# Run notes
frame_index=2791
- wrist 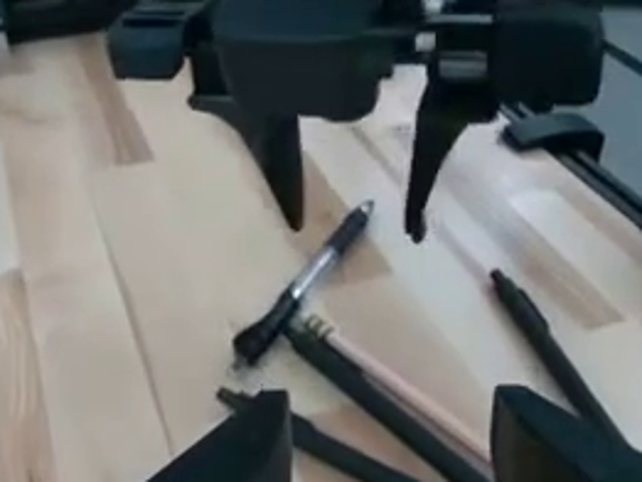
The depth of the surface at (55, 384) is 342 mm.
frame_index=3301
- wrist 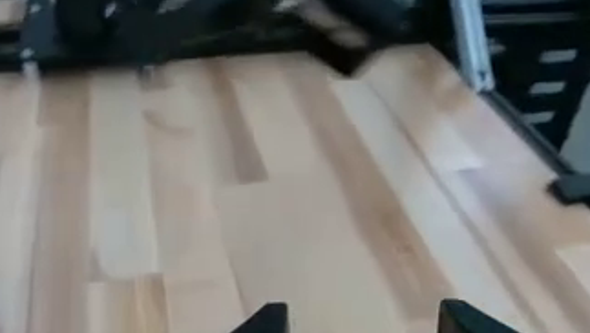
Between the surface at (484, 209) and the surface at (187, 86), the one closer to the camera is the surface at (484, 209).
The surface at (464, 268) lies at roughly 386 mm from the camera.
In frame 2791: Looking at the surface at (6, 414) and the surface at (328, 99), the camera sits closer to the surface at (328, 99).
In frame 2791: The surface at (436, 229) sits 437 mm from the camera.
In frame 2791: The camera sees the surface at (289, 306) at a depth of 375 mm.
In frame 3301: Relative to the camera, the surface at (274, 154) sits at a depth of 485 mm.
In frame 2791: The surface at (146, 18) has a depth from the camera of 315 mm.
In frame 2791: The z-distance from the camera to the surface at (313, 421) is 326 mm.
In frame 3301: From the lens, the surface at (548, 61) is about 725 mm away.
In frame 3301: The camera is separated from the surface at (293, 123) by 526 mm.
